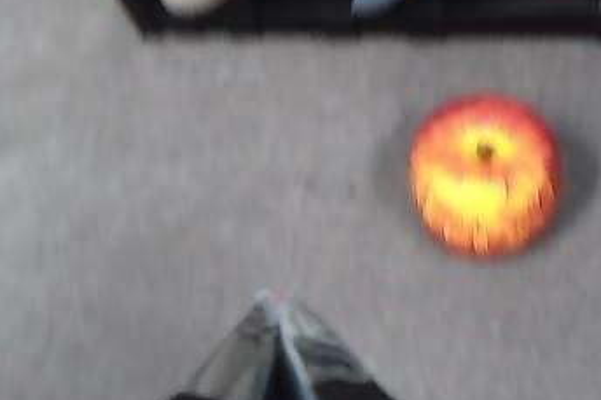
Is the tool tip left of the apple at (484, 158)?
Yes.
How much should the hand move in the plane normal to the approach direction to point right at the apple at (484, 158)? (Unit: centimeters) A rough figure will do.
right: 9, down: 5
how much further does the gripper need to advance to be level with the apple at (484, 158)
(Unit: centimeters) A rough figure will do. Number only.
21
